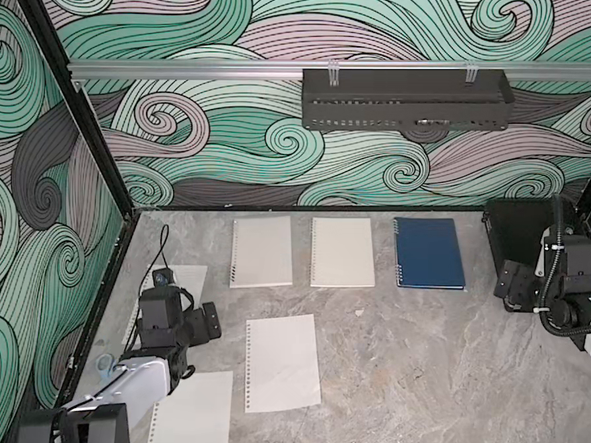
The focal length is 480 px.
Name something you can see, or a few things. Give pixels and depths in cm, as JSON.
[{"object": "near open spiral notebook", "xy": [341, 248], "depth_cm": 115.1}]
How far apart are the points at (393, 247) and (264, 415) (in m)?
0.489
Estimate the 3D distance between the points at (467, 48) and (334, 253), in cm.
52.0
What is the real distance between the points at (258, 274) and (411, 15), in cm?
62.3
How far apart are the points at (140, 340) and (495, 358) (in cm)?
66.9
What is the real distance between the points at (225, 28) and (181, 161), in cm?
35.4
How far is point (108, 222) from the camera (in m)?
1.190
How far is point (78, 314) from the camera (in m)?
1.058
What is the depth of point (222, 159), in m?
1.172
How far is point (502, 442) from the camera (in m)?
0.860
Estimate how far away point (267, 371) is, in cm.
94.3
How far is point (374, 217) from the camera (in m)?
1.220
